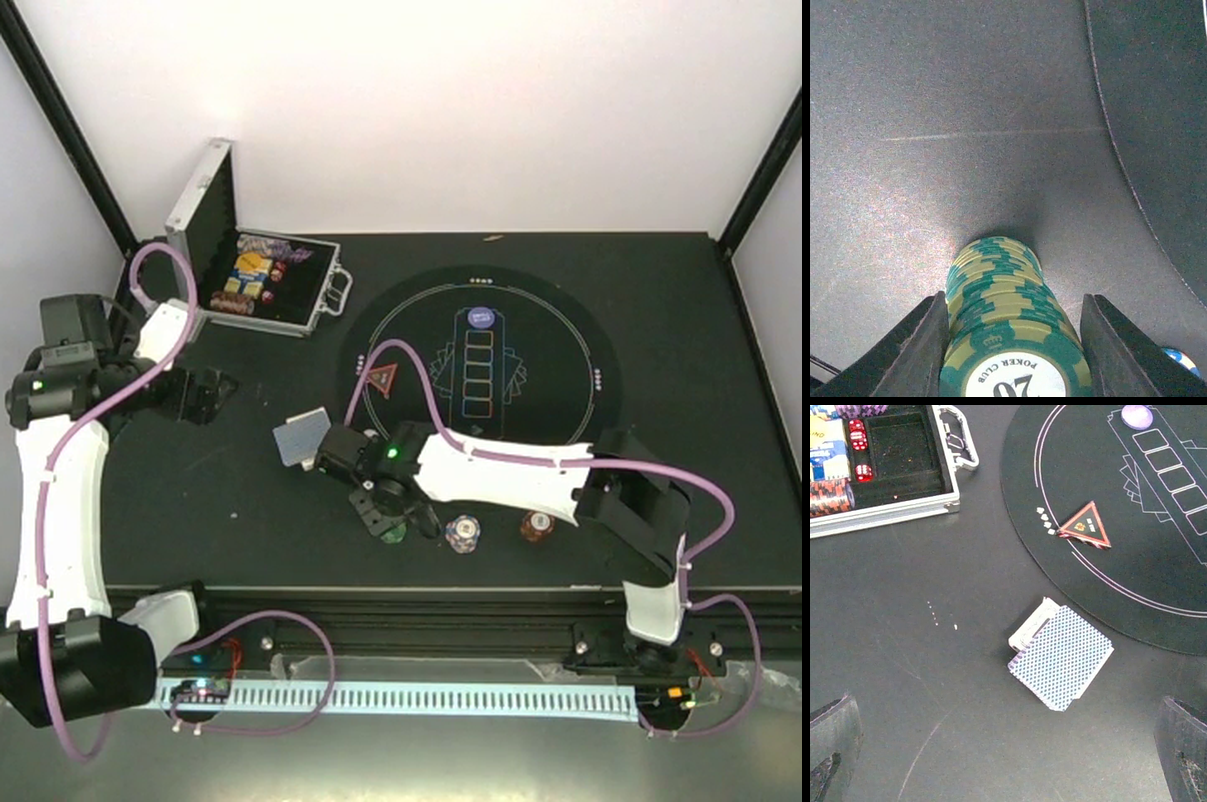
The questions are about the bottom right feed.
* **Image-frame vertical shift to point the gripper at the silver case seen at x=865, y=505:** up
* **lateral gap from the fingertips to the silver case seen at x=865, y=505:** 6.6 inches to the left
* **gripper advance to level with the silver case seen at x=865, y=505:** 12.3 inches
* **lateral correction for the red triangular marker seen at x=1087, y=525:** right
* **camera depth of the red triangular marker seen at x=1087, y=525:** 15.6 inches
